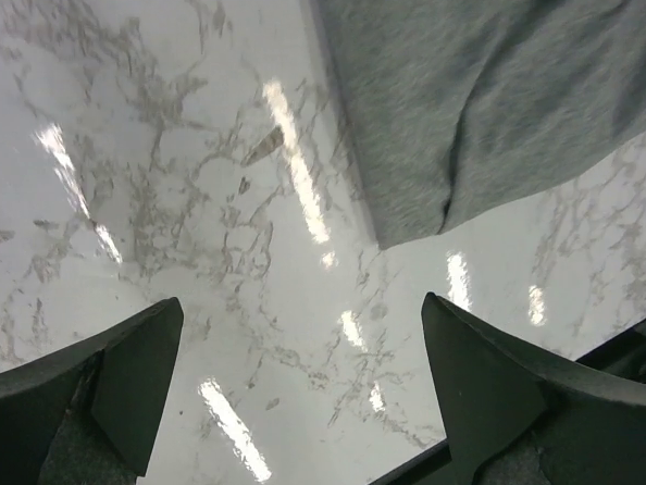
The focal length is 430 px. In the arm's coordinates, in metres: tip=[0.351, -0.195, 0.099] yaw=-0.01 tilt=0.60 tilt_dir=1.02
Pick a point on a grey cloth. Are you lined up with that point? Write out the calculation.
Grey cloth: pixel (483, 98)
Spot straight below the gripper: (245, 232)
Offset right in the picture: about 0.127 m
Offset up in the picture: about 0.067 m
Picture right, in the arm's axes = (cos(yaw), sin(yaw)) = (cos(-0.01), sin(-0.01)) = (1.000, -0.010)
Picture up, in the arm's axes = (-sin(yaw), cos(yaw)) = (0.010, 1.000)
Move = offset right * picture right + offset up * picture up = 0.127 * (1.000, -0.010) + 0.067 * (0.010, 1.000) = (0.128, 0.066) m
Goal = tip + move = (0.351, -0.195) + (0.128, 0.066) = (0.479, -0.129) m
Distance to move = sqrt(0.128^2 + 0.066^2) = 0.144 m
Lined up (within 0.02 m)? 0.144 >= 0.02, so no
